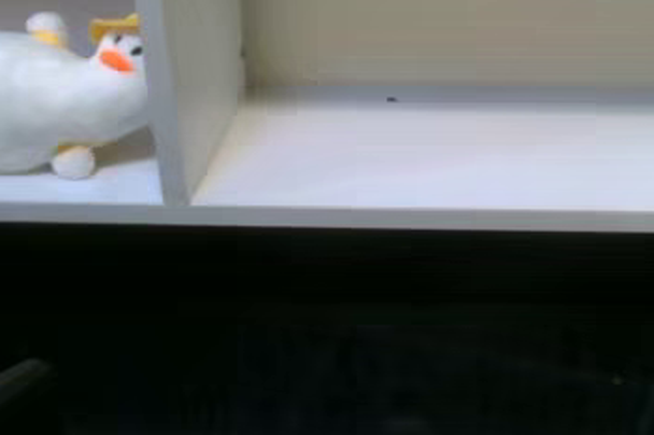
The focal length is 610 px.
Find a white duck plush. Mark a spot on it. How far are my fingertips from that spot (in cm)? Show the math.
Where the fingertips would meet: pixel (355, 376), depth: about 9.9 cm
White duck plush: pixel (43, 105), depth: about 30.0 cm
Ahead = object depth - fingertip depth = 30.0 - 9.9 = 20.1 cm
Right of the fingertips: about -15.3 cm
Down from the fingertips: about -7.2 cm
Distance = sqrt(ahead^2 + right^2 + down^2) = sqrt(20.1^2 + (-15.3)^2 + (-7.2)^2) = 26.3 cm
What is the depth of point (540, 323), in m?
0.35
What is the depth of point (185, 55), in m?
0.30
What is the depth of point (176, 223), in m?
0.31
